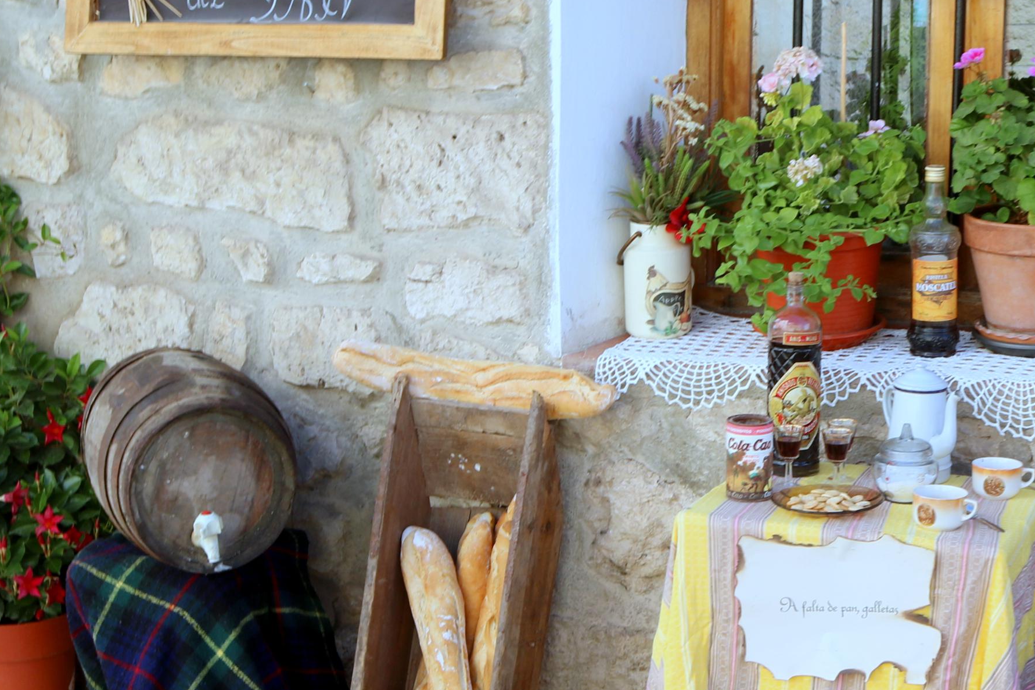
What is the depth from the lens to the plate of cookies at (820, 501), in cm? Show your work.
Edges: (771, 500), (883, 500)
Real size across the line of sight: about 19.0 cm
Size in pixels = 883 - 771 = 112 px
Focal length: about 1740 px
Distance = focal length * real size / size in pixels = 1740 * 19.0 / 112 = 295.2 cm
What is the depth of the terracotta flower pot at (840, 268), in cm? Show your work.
Edges: (757, 256), (880, 256)
Real size across the line of sight: about 24.5 cm
Size in pixels = 880 - 757 = 123 px
Distance = focal length * real size / size in pixels = 1740 * 24.5 / 123 = 346.6 cm
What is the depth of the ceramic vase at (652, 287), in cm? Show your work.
Edges: (656, 224), (656, 339)
Real size across the line of sight: about 23.4 cm
Size in pixels = 339 - 224 = 115 px
Distance = focal length * real size / size in pixels = 1740 * 23.4 / 115 = 354.1 cm
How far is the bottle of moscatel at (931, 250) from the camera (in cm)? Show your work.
Edges: (936, 165), (933, 356)
Real size across the line of sight: about 36.8 cm
Size in pixels = sqrt((936 - 933)^2 + (356 - 165)^2) = 191 px
Distance = focal length * real size / size in pixels = 1740 * 36.8 / 191 = 335.2 cm
